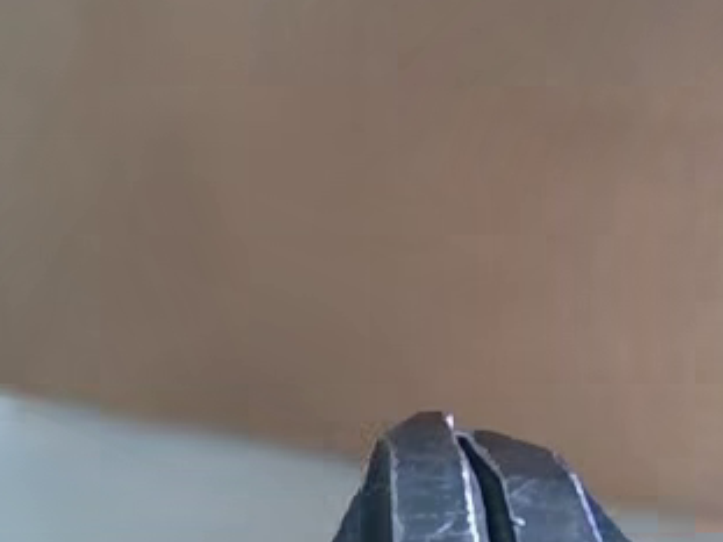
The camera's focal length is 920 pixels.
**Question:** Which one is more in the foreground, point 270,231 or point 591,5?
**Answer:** Should be point 591,5.

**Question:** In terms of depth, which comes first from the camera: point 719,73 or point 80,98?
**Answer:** That would be point 719,73.

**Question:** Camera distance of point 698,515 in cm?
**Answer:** Its depth is about 15.0 cm.

